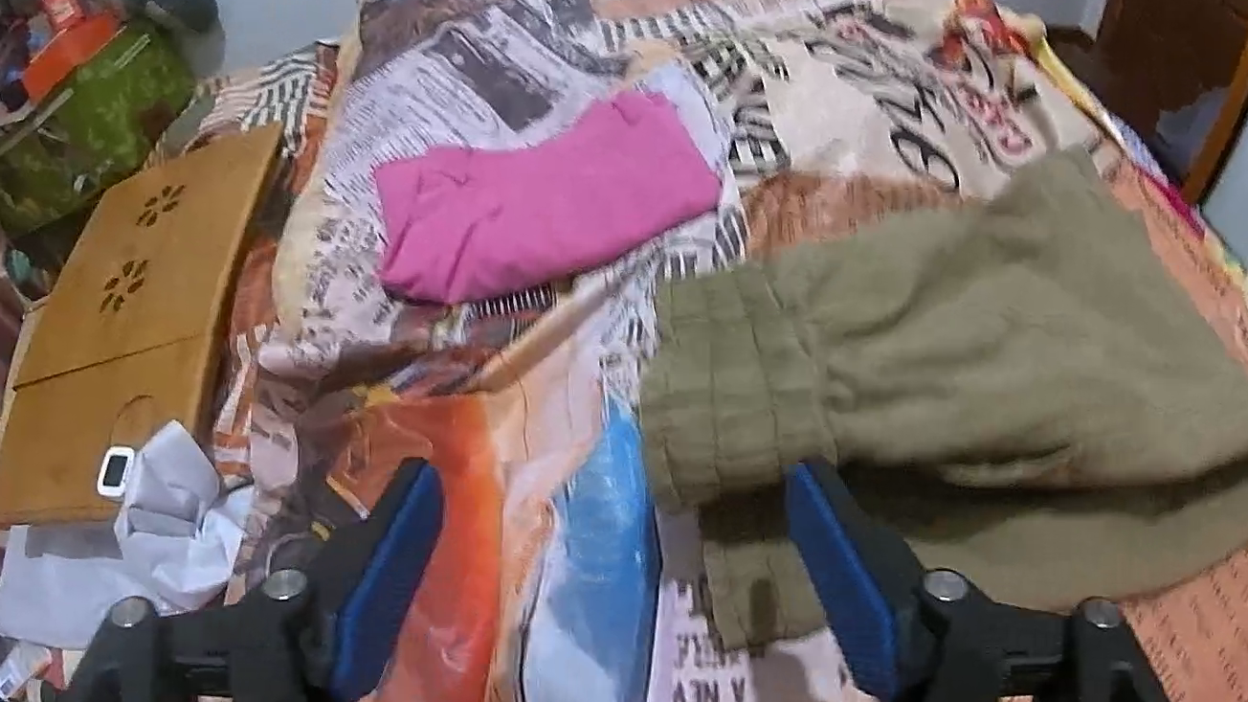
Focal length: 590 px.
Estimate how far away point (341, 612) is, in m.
0.066
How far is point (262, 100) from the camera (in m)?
0.743
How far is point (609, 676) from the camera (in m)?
0.169
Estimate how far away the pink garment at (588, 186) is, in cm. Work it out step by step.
Real size ≈ 23.4 cm
Edges: (387, 246), (699, 153)
Size in pixels = √((699 - 387)² + (246 - 153)²) = 326 px
Depth = focal length × real size / size in pixels = 590 × 23.4 / 326 = 42.3 cm
